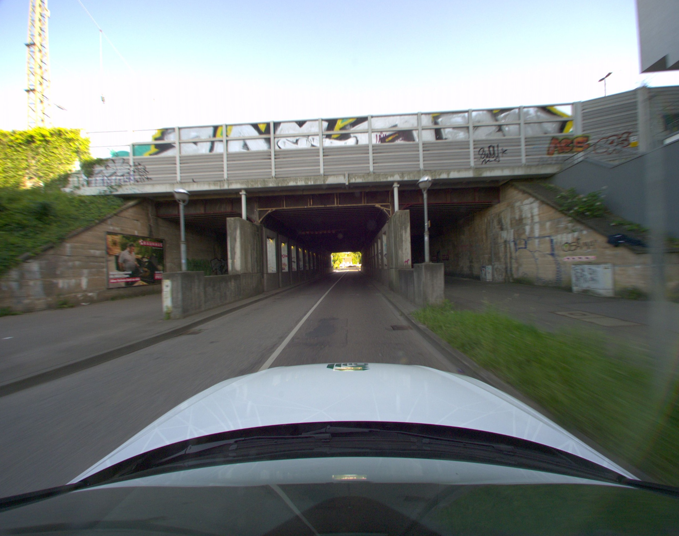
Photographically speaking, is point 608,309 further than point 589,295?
No

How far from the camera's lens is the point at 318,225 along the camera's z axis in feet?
68.0

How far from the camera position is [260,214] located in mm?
14778

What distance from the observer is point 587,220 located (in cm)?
905

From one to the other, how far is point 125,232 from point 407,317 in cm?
1442

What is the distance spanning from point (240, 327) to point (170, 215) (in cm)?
1206

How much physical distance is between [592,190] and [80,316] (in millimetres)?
18834

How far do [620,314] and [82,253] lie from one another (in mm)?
18194

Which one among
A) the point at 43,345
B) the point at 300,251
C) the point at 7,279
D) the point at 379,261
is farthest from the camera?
the point at 300,251

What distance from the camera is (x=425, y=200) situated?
7969 millimetres

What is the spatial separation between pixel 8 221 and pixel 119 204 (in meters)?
3.90

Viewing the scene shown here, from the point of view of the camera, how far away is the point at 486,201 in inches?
566

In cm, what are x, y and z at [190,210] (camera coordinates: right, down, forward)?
(-907, -324, 1494)

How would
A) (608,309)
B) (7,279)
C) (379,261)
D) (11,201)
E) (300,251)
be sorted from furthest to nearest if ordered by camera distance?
(300,251) → (379,261) → (11,201) → (7,279) → (608,309)

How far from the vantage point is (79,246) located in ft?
35.0

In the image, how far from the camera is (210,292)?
362 inches

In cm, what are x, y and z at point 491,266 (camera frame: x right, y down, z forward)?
(888, -3, 1539)

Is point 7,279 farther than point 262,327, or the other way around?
point 7,279

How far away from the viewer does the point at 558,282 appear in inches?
412

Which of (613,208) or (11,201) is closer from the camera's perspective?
(613,208)

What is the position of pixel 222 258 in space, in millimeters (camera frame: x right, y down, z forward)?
(-10763, -728, 22421)

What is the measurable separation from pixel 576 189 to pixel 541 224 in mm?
2006

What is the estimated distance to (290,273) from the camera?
69.6 feet
